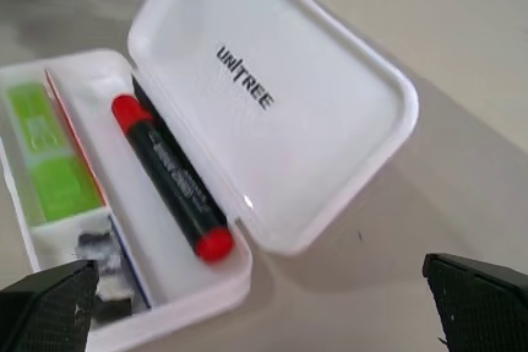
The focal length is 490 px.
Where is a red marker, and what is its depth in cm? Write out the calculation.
Position in the image: (183, 191)
Edge pixels: (156, 186), (185, 168)
Span in the image = sqrt((185 - 156)^2 + (186 - 168)^2) = 34 px
Actual span ≈ 1.7 cm
Depth = focal length * actual span / span in the image = 490 * 1.7 / 34 = 24.5 cm
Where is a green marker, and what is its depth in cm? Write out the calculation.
Position in the image: (65, 189)
Edge pixels: (24, 158), (70, 141)
Span in the image = sqrt((70 - 24)^2 + (158 - 141)^2) = 49 px
Actual span ≈ 2.6 cm
Depth = focal length * actual span / span in the image = 490 * 2.6 / 49 = 26.0 cm
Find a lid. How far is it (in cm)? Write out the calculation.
Position in the image: (286, 112)
Edge pixels: (190, 159), (321, 8)
Span in the image = sqrt((321 - 190)^2 + (159 - 8)^2) = 200 px
Actual span ≈ 9.6 cm
Depth = focal length * actual span / span in the image = 490 * 9.6 / 200 = 23.5 cm
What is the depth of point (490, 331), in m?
0.08
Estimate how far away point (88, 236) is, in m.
0.22
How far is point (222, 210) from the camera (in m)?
0.23
